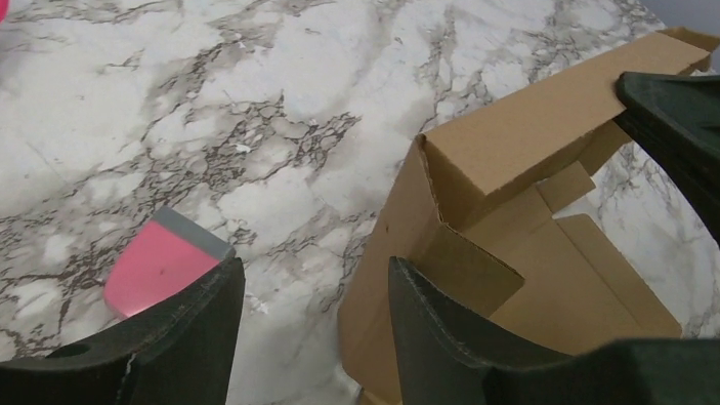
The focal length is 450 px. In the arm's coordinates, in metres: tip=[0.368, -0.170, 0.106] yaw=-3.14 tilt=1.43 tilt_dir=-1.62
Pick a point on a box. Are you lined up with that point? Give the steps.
Box: pixel (499, 167)
Going straight down, the gripper lands at: (261, 338)
Offset right in the image ≈ 0.049 m
Offset up in the image ≈ 0.024 m
Image right, in the arm's axes = (cos(yaw), sin(yaw)) = (cos(-3.14), sin(-3.14)) = (-1.000, -0.002)
Image up, in the arm's axes = (-sin(yaw), cos(yaw)) = (0.002, -1.000)
Move = offset right * image right + offset up * image up = 0.049 * (-1.000, -0.002) + 0.024 * (0.002, -1.000) = (-0.049, -0.024) m
Target = tip + move = (0.368, -0.170) + (-0.049, -0.024) = (0.319, -0.194) m
Length of the move = sqrt((-0.049)^2 + (-0.024)^2) = 0.055 m
Lined up (within 0.02 m)? 0.055 >= 0.02, so no
